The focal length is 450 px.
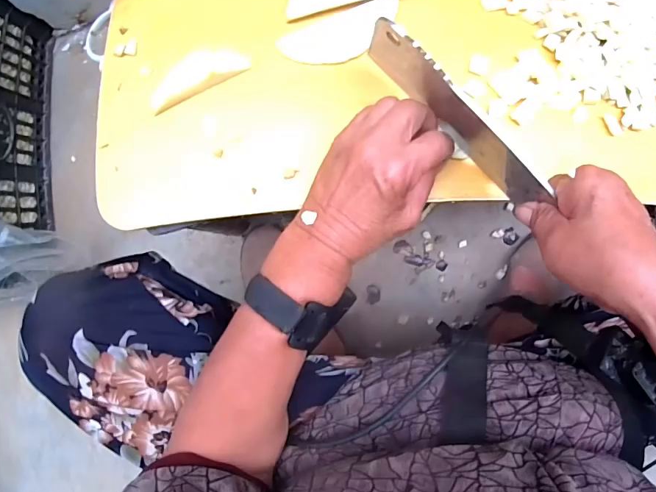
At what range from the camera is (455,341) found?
35.1 cm

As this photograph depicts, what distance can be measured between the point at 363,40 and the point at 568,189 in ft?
0.69

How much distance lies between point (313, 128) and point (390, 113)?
7.7 centimetres

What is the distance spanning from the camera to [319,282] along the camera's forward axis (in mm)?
305

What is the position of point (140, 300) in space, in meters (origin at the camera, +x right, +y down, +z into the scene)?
(-0.148, 0.037, 0.332)

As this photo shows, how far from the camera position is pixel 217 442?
10.73 inches

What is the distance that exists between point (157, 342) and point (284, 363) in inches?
3.99

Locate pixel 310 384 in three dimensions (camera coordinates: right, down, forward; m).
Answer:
(-0.017, 0.117, 0.376)

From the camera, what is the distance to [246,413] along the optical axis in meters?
0.28

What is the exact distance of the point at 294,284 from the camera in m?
0.30

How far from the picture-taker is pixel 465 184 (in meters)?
0.35

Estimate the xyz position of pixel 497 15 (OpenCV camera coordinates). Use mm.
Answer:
(136, -212, 346)

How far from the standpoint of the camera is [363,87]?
350 mm

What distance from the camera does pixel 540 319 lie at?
42.3cm

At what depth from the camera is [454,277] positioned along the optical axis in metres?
0.66

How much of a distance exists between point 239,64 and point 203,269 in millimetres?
382
